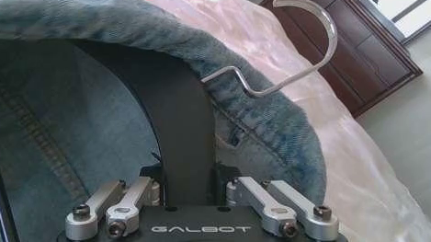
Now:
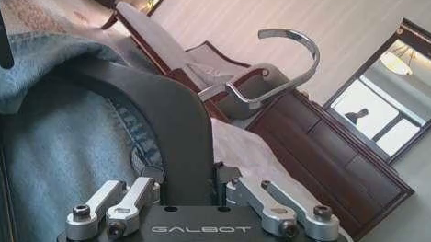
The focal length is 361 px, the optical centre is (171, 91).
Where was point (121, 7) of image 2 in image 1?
out of view
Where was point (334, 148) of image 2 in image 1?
[348, 27]
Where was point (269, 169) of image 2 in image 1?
[277, 45]
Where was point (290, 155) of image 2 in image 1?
[302, 34]
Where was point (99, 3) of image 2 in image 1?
out of view
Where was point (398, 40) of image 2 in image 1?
out of view
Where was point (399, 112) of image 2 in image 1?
out of view
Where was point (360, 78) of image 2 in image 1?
out of view
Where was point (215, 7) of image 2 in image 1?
out of view
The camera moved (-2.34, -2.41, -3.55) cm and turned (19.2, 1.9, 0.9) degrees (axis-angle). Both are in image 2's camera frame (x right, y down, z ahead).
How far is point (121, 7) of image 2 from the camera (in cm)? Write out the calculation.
Same point in image 1: out of view, so can't triangulate
Estimated depth: about 385.3 cm
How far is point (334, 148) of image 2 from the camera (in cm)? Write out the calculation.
Same point in image 1: (348, 27)
Lens distortion: small
With the camera's turn undone = (348, 27) rotated by (-19.2, -1.9, -0.9) degrees = (333, 147)
Disparity in x = 333 - 334 = -1 px, too small to triangulate
Estimated depth: about 268.1 cm
